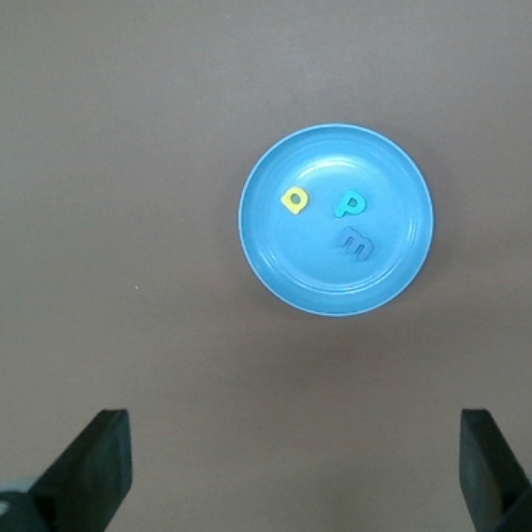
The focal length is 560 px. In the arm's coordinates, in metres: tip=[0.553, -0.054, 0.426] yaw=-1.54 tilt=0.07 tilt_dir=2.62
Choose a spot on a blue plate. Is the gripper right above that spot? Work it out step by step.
Blue plate: at (336, 214)
Going straight down, the gripper lands at: (337, 209)
Gap right in the picture: about -0.002 m
Gap up in the picture: about -0.005 m
Picture right, in the arm's axes = (cos(yaw), sin(yaw)) = (cos(-1.54), sin(-1.54)) = (0.031, -1.000)
Picture up, in the arm's axes = (-sin(yaw), cos(yaw)) = (1.000, 0.031)
Move = gap right * picture right + gap up * picture up = -0.002 * (0.031, -1.000) + (-0.005) * (1.000, 0.031) = (-0.005, 0.002) m
Target = tip + move = (0.553, -0.054) + (-0.005, 0.002) = (0.548, -0.052) m
Distance to move = sqrt((-0.005)^2 + 0.002^2) = 0.005 m
Lined up (within 0.02 m)? 0.005 < 0.02, so yes
